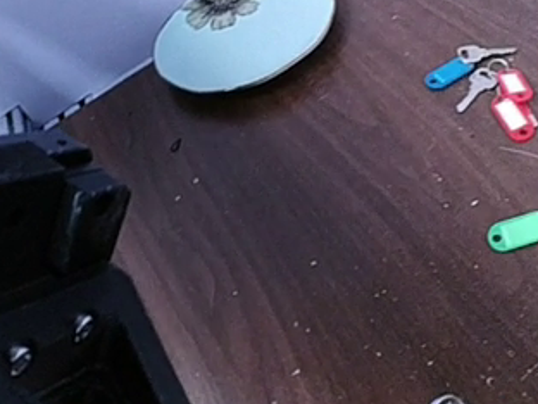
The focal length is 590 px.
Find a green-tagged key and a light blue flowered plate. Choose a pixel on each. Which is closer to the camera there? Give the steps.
Green-tagged key: pixel (528, 228), depth ≈ 35.1 cm
Light blue flowered plate: pixel (256, 21), depth ≈ 60.6 cm
Depths: 35.1 < 60.6
Closer: green-tagged key
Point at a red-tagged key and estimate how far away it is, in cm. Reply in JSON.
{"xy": [516, 119], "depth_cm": 40.4}
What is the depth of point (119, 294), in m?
0.15
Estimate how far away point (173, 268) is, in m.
0.46
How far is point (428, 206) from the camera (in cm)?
40.0
